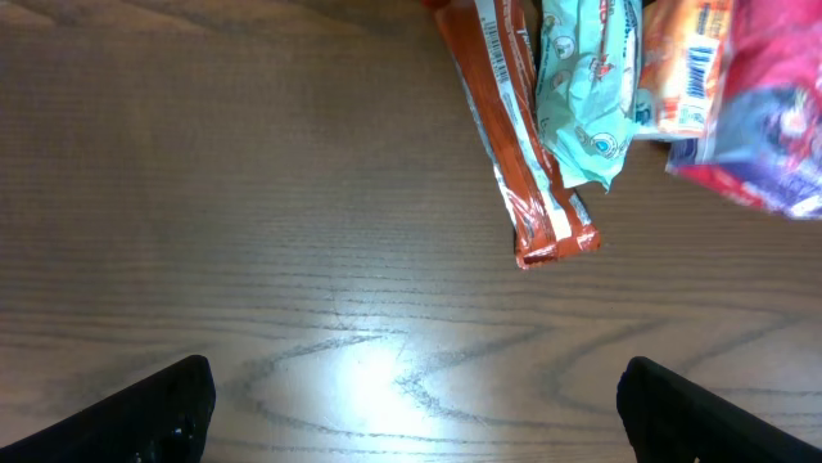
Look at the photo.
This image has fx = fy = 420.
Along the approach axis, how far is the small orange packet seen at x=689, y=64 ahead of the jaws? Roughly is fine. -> 15 cm
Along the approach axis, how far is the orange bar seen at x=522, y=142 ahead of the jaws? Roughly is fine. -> 16 cm
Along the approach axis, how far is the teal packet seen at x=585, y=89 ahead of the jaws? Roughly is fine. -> 15 cm
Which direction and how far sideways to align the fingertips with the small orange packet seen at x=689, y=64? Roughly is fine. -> right 13 cm
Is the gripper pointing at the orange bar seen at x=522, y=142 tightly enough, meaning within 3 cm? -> no
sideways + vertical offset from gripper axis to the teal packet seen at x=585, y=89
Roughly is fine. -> right 9 cm / up 4 cm
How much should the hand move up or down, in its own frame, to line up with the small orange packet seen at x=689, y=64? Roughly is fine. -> up 6 cm
